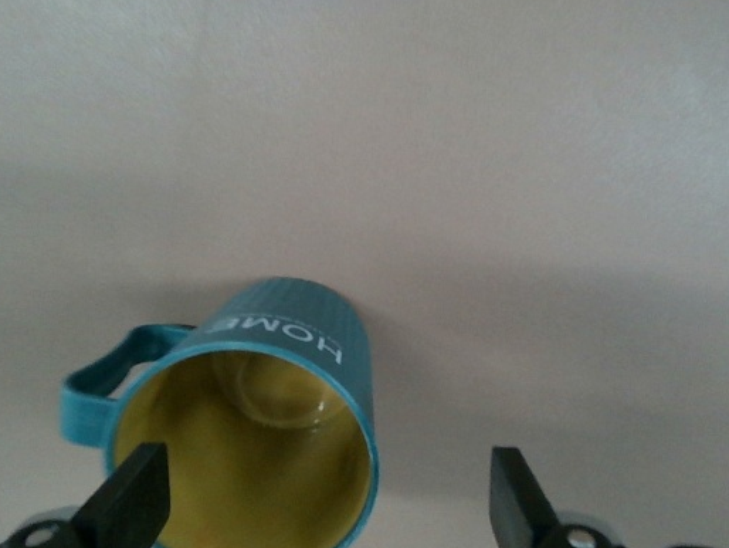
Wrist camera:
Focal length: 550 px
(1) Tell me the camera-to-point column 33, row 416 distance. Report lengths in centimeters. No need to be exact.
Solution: 27
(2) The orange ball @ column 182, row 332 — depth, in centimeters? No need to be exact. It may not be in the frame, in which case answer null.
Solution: null
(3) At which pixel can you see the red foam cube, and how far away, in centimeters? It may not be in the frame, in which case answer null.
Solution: null
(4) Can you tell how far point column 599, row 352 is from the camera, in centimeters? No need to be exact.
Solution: 26
